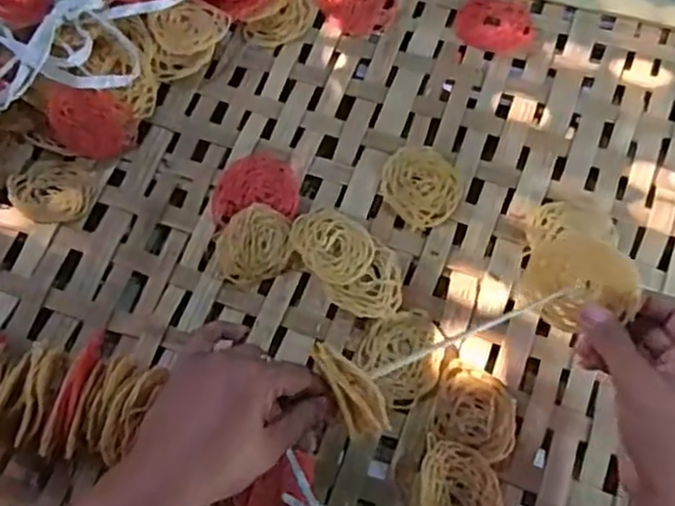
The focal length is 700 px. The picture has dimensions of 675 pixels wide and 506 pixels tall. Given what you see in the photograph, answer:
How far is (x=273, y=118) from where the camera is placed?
59.9 cm

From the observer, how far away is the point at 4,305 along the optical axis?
52.0cm

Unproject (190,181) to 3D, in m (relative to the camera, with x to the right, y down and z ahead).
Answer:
(-0.123, -0.059, 0.573)

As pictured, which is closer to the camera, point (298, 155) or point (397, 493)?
point (397, 493)

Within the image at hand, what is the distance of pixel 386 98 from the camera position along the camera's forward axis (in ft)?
1.992

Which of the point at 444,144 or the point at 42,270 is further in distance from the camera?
the point at 444,144

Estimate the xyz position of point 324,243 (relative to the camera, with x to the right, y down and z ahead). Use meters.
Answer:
(-0.011, -0.007, 0.543)

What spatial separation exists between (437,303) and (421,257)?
3.8 centimetres

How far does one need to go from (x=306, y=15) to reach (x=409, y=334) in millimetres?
308

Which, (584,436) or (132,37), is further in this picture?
(132,37)

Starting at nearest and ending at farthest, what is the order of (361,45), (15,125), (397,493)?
(397,493), (15,125), (361,45)

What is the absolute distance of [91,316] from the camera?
523 mm

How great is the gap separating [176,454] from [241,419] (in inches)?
1.60

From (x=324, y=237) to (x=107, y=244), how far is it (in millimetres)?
174

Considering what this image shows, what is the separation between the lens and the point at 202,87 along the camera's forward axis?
0.606m

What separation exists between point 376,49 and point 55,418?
15.96 inches

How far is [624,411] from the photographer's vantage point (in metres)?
0.423

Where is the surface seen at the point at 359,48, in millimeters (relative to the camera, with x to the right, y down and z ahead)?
(18, -182, 627)

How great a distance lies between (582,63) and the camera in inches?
24.67

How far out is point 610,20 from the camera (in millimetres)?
648

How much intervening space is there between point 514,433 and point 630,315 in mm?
117

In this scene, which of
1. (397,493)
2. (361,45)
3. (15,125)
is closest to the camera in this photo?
(397,493)

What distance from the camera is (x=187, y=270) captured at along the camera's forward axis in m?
0.543
